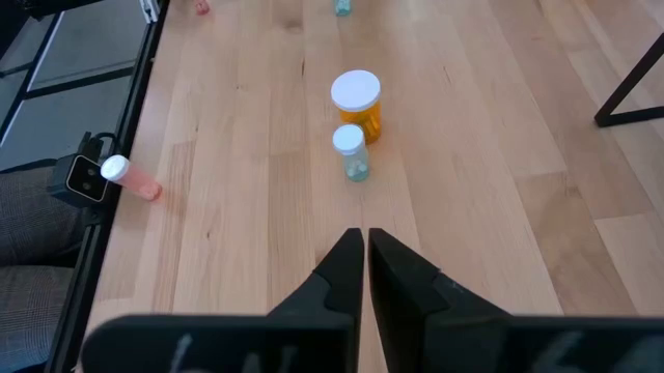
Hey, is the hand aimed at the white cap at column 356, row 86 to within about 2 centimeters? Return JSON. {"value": false}
